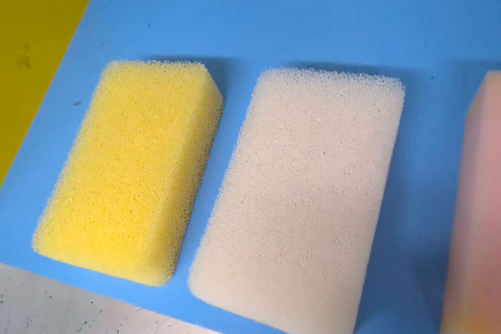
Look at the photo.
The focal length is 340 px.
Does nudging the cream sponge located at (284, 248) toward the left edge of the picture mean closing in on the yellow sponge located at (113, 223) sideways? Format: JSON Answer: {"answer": "yes"}
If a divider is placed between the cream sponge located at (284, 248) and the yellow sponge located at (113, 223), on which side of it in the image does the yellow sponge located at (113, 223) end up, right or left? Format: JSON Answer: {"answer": "left"}
